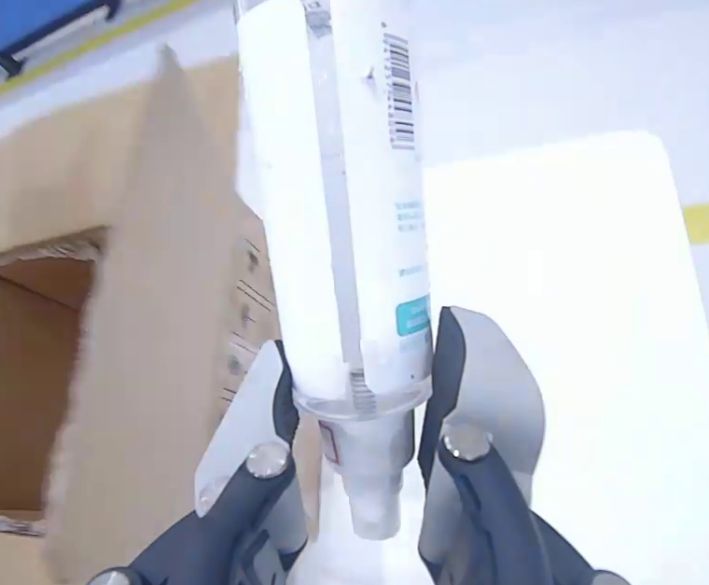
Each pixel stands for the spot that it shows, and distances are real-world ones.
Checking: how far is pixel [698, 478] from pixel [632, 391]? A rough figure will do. ~70 mm.
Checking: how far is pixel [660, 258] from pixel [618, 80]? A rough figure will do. ~1065 mm.
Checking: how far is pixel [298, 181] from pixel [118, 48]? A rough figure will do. ~2605 mm.
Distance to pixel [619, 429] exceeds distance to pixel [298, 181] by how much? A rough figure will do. ~215 mm.
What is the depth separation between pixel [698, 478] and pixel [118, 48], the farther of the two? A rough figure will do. ~1902 mm.
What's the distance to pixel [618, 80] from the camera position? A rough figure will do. ~1158 mm.
